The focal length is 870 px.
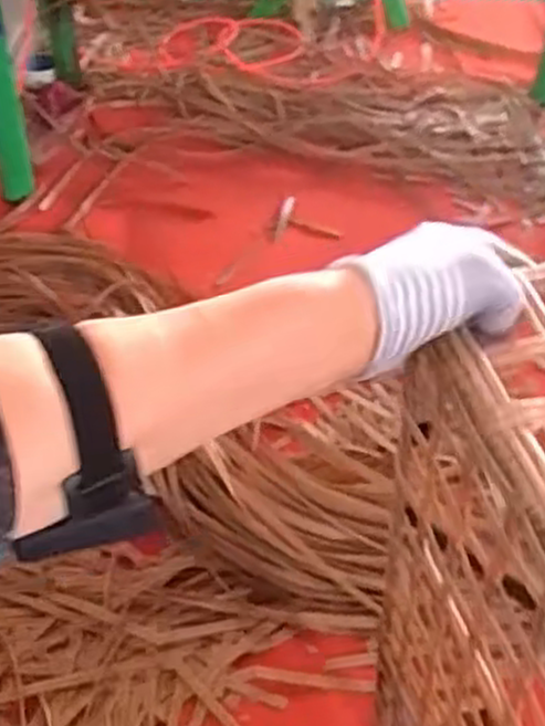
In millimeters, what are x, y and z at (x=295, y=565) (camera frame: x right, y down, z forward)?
(26, 244, 1081)

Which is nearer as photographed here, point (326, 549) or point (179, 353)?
point (179, 353)

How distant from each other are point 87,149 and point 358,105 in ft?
2.015

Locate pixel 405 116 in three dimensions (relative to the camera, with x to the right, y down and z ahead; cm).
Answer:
(29.6, -55.4, 195.1)

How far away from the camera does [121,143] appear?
6.161 ft

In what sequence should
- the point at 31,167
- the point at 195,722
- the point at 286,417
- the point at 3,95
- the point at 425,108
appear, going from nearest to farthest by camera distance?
the point at 195,722 < the point at 286,417 < the point at 3,95 < the point at 31,167 < the point at 425,108

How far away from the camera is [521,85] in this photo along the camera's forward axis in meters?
2.081

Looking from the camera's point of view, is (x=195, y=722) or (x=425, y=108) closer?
(x=195, y=722)

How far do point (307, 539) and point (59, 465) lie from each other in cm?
77.2

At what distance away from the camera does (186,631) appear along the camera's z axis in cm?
103.6

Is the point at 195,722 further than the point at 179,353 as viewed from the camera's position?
Yes

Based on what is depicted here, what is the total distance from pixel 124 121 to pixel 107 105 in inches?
2.51

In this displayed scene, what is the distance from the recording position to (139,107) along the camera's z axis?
6.811 feet

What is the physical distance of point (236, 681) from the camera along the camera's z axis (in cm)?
100.9

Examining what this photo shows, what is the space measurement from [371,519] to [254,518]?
0.143 m

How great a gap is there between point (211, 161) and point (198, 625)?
1.093 meters

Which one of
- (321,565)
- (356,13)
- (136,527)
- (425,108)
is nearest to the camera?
(136,527)

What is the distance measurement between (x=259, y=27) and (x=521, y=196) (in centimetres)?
93.9

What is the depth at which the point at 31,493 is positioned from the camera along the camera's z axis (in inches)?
13.72

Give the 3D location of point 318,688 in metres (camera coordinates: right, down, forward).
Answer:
(0.049, 0.361, 1.003)

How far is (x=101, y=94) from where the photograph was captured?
207.7 cm

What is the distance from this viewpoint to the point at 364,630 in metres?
1.042

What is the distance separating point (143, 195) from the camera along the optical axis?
1.756 metres
